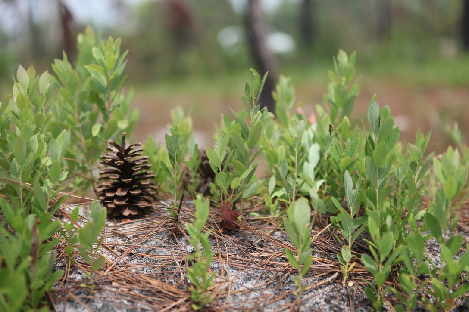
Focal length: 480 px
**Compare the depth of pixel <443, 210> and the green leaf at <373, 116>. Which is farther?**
My answer is the green leaf at <373, 116>.

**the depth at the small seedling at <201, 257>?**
Close to 49.5 cm.

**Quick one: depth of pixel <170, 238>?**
Depth: 61.2 cm.

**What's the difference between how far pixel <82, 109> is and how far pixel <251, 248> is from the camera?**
Around 13.5 cm, I think.

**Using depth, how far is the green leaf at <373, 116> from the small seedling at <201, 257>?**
approx 27.6 cm

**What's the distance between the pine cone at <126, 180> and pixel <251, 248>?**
It comes to 19.5 cm.

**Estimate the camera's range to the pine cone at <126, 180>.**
It's 65.0 cm away.

